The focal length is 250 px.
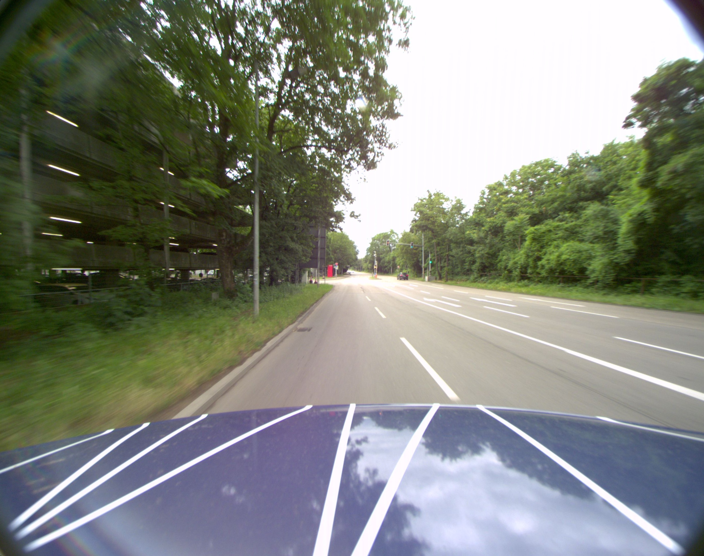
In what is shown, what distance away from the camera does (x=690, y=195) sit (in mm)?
9509

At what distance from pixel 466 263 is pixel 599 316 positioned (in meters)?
24.7

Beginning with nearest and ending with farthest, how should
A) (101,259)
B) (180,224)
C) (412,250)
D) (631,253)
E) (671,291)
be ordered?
(671,291), (631,253), (101,259), (180,224), (412,250)

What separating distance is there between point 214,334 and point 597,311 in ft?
45.7

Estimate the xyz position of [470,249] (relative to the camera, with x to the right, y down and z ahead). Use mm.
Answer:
(15669, -4159, 33219)

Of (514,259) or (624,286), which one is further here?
(514,259)

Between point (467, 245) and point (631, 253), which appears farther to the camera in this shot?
point (467, 245)

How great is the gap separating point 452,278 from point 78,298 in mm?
38800

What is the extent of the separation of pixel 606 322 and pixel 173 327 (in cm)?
1331

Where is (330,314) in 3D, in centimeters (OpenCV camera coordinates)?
(-98, 146, 1067)

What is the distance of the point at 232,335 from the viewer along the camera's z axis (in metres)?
6.09

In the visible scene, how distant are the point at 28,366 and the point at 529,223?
1245 inches

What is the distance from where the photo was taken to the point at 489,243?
26.8 m

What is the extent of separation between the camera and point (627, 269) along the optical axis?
1362 centimetres

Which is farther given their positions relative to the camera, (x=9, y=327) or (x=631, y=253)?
(x=631, y=253)

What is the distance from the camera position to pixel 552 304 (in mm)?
12211

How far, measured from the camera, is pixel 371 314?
9629mm

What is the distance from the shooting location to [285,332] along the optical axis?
23.2 feet

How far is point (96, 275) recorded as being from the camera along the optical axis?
535 inches

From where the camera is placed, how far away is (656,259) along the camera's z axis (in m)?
12.4

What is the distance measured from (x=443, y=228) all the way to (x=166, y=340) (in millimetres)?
36887

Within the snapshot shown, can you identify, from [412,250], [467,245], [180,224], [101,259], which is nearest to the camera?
[101,259]

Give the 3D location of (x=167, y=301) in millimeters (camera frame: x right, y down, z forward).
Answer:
(-10912, 1230, 14514)
